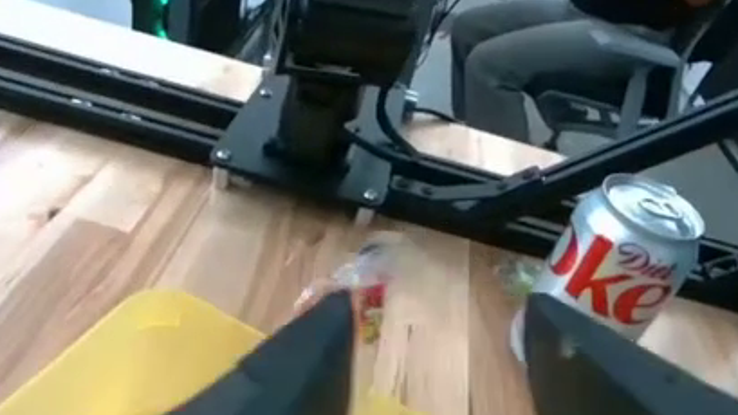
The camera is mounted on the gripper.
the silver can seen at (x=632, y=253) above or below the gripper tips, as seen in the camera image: Above
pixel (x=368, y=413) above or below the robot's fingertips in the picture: Below
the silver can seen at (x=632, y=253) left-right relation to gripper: Right
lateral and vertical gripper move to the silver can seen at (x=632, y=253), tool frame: 10.7 cm right, 5.6 cm down
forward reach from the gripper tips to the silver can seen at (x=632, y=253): 16.6 cm
